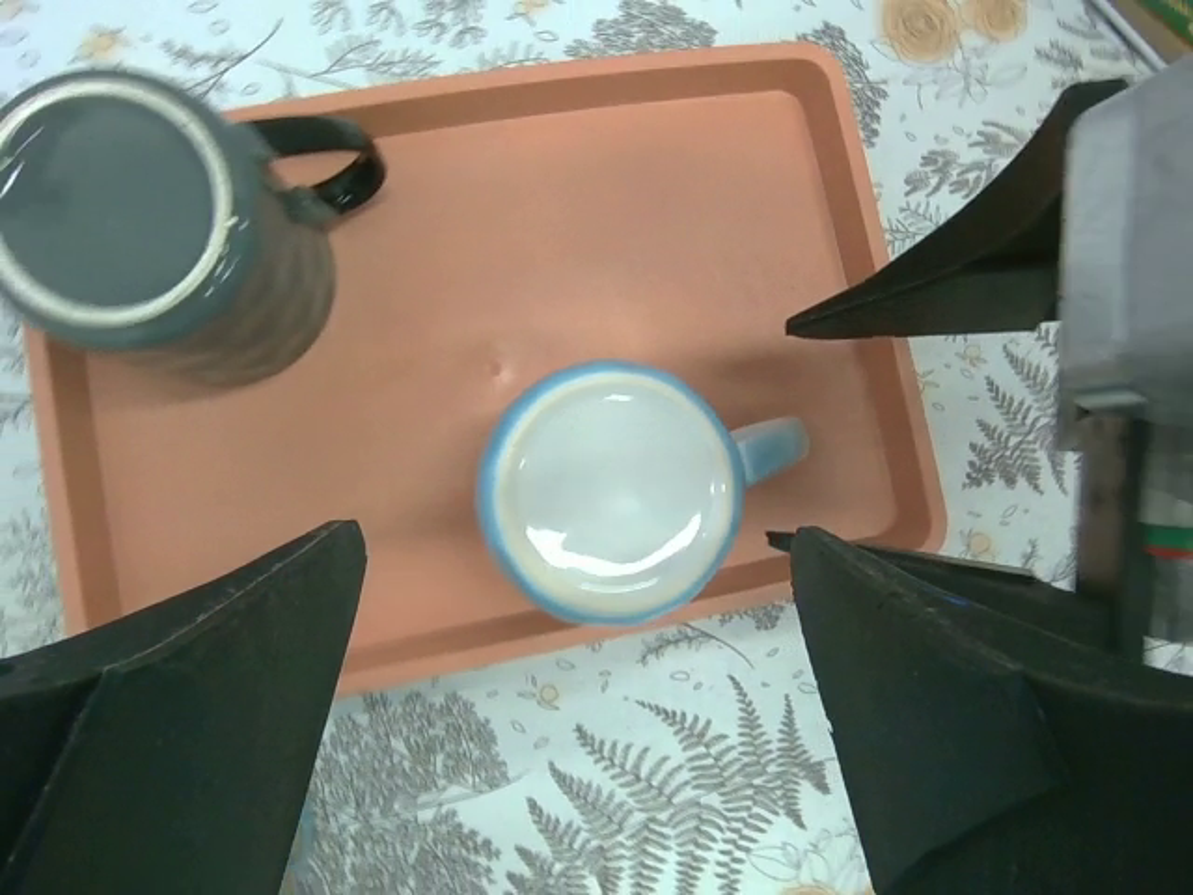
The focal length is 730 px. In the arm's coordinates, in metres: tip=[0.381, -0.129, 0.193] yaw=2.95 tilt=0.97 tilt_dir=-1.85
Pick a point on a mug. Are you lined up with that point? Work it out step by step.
Mug: at (616, 480)
Going straight down, the gripper lands at: (548, 534)
Error right in the image ≈ 0.019 m
Error up in the image ≈ 0.016 m
Image right, in the arm's axes = (cos(yaw), sin(yaw)) = (cos(2.95), sin(2.95)) = (-0.982, 0.190)
Image up, in the arm's axes = (-sin(yaw), cos(yaw)) = (-0.190, -0.982)
Move = error right × image right + error up × image up = 0.019 × (-0.982, 0.190) + 0.016 × (-0.190, -0.982) = (-0.022, -0.012) m
Target = tip + move = (0.381, -0.129) + (-0.022, -0.012) = (0.359, -0.141) m
Length of the move = √((-0.022)² + (-0.012)²) = 0.025 m
Lined up (within 0.02 m)? 0.025 ≥ 0.02, so no
